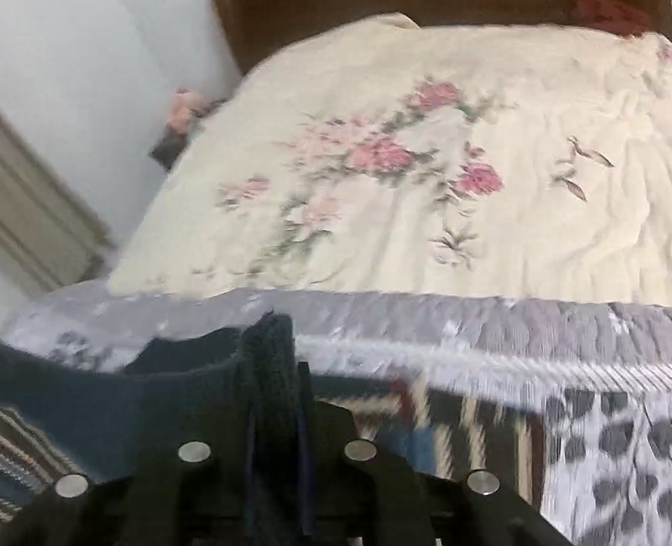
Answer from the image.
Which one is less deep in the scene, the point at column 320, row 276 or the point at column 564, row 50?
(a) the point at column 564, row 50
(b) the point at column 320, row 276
b
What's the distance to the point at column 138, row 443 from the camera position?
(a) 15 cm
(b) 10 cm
a
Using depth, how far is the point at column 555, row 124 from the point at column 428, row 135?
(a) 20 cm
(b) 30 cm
b
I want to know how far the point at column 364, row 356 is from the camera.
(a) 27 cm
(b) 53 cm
a
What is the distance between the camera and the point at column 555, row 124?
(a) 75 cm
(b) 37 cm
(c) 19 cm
a
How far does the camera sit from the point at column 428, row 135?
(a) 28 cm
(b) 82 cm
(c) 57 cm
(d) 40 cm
b
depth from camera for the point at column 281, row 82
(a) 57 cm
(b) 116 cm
b
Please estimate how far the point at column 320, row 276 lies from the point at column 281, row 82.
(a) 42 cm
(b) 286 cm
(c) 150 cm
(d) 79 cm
d
